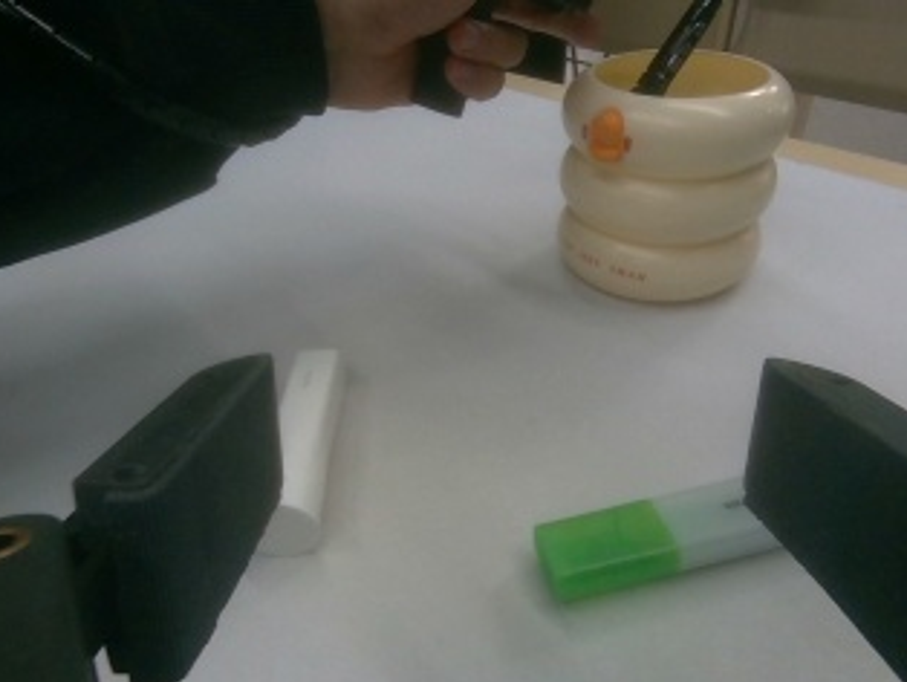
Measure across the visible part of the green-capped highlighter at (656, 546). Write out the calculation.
Real span ~ 2.4 cm
Edge pixels: (645, 500), (665, 579)
Span in the image = sqrt((665 - 645)**2 + (579 - 500)**2) = 81 px
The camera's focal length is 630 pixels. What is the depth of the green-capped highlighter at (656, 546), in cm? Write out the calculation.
Depth = focal length * real span / span in the image = 630 * 2.4 / 81 = 18.7 cm
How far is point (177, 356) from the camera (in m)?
0.303
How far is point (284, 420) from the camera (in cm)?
23.6
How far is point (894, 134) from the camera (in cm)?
190.5
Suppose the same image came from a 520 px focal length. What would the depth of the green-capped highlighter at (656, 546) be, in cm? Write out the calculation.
Depth = focal length * real span / span in the image = 520 * 2.4 / 81 = 15.4 cm
